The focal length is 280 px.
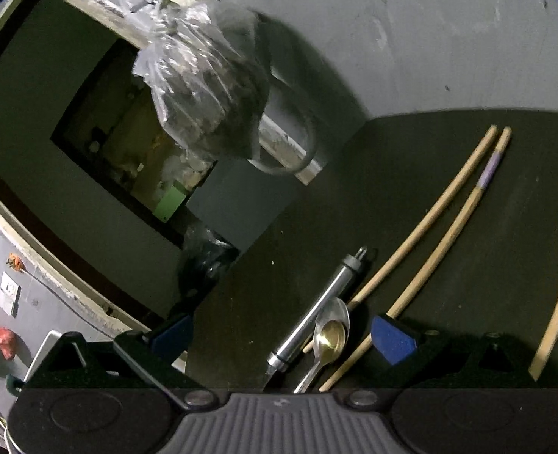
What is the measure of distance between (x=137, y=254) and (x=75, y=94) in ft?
4.28

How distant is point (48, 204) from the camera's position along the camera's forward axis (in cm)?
154.3

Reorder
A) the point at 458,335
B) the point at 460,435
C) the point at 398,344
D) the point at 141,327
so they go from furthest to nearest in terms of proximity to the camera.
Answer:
1. the point at 141,327
2. the point at 458,335
3. the point at 398,344
4. the point at 460,435

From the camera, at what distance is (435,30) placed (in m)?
0.18

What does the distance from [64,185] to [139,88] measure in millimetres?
883

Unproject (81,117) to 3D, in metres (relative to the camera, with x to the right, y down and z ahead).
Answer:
(-1.467, -0.846, 1.591)

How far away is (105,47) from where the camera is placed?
1.40m

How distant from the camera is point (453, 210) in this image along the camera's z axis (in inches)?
6.90

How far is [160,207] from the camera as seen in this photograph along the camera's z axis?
180.1 centimetres

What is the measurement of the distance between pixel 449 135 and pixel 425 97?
8.6cm

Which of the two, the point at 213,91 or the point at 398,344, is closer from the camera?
the point at 398,344

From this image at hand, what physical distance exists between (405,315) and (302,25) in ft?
1.31

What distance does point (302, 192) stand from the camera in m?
0.45

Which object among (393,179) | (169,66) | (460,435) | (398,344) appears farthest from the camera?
(169,66)

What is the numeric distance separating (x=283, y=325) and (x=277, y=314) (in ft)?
0.07

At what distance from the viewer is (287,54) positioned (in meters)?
0.46

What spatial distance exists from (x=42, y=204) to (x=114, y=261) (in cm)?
75.4

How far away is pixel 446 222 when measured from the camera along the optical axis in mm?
174

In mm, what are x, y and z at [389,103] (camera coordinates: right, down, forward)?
(162, -186, 366)

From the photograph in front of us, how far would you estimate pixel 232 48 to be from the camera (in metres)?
0.33

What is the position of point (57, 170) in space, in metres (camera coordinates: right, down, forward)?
(-1.633, -0.448, 1.559)

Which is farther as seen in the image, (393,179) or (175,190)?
(175,190)

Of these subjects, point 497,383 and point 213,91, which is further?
point 213,91
